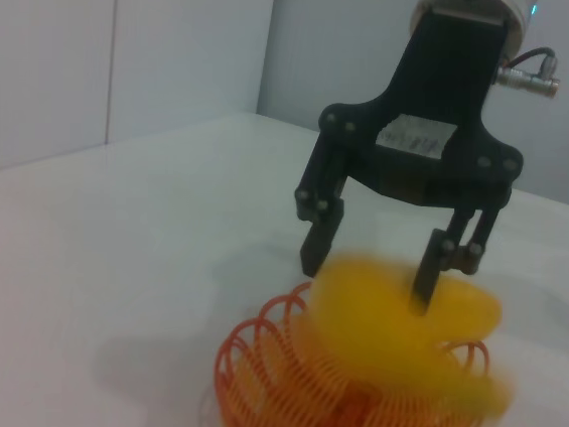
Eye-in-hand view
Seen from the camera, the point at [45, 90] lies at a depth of 644 mm.
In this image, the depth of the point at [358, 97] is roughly 1077 mm.
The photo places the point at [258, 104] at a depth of 1163 mm.
